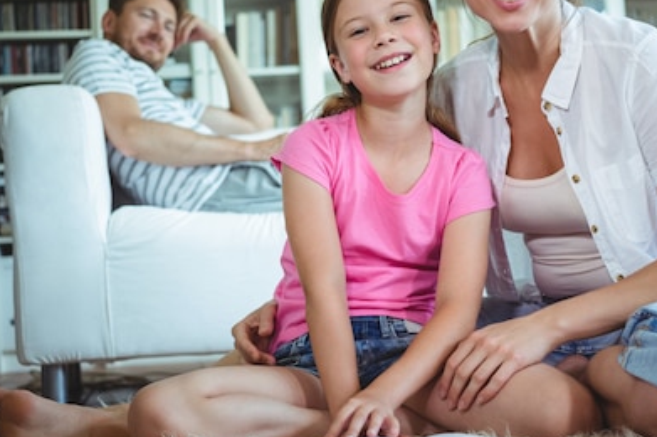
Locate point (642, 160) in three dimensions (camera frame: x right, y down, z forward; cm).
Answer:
(38, -7, 105)

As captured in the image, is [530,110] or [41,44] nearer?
[530,110]

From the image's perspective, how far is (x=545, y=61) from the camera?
3.76 feet

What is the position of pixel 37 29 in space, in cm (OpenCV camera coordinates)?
(-113, -73, 340)

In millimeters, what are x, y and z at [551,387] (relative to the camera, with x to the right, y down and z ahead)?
(234, 177, 923)

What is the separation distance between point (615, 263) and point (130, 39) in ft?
4.83

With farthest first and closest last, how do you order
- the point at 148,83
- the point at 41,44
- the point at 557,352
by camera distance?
the point at 41,44
the point at 148,83
the point at 557,352

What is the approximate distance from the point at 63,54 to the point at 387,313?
2.68 m

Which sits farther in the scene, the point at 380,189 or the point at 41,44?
the point at 41,44

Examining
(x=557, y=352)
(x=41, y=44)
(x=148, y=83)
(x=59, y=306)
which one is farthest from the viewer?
(x=41, y=44)

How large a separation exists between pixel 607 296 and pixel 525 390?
141 millimetres

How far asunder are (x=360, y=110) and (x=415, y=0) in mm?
163

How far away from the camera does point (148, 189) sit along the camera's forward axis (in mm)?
1887

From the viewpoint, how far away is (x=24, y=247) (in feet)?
5.56

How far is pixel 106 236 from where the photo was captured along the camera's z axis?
1733 mm

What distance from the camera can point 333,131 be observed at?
1.15m

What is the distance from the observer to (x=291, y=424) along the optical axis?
96 centimetres

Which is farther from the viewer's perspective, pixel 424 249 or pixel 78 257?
pixel 78 257

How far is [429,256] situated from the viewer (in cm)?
112

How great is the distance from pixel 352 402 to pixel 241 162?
3.81 feet

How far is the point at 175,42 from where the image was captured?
230cm

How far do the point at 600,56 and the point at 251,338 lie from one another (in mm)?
586

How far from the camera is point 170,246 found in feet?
5.68
